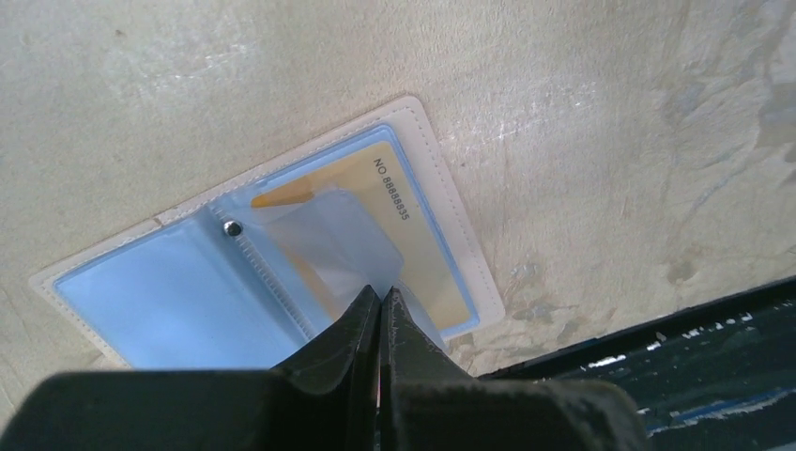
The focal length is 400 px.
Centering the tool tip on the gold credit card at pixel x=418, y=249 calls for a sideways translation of 1.4 centimeters to the right.
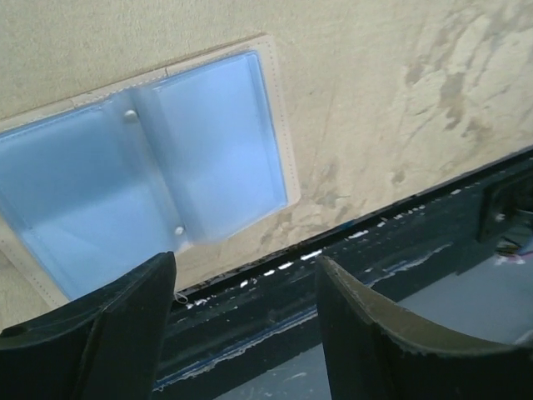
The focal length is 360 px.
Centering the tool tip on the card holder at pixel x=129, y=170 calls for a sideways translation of 5.8 centimeters to the left.
